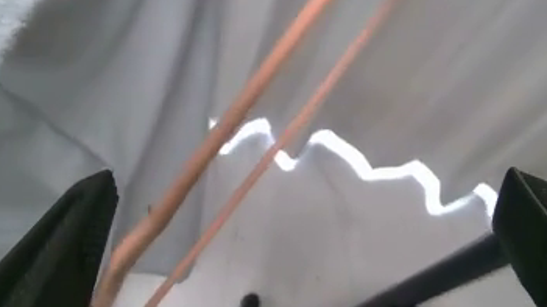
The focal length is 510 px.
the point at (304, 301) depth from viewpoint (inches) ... 44
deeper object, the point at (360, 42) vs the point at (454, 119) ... point at (454, 119)
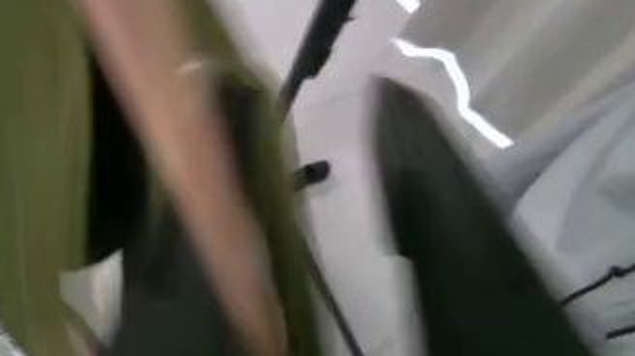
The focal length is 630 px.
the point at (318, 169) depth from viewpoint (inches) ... 52
